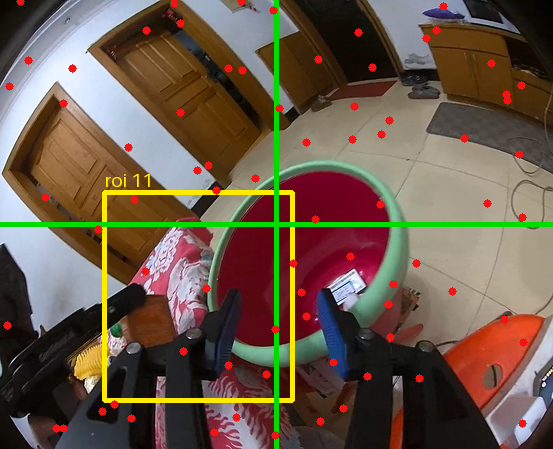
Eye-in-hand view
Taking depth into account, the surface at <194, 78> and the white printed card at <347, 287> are 2.385 m apart.
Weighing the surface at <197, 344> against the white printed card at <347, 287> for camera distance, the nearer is the surface at <197, 344>.
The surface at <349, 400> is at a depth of 0.465 m.
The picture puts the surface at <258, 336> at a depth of 0.260 m.
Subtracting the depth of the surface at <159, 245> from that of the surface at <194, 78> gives 1.183 m.
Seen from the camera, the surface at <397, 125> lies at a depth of 1.033 m.
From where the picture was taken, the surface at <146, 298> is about 0.149 m away.
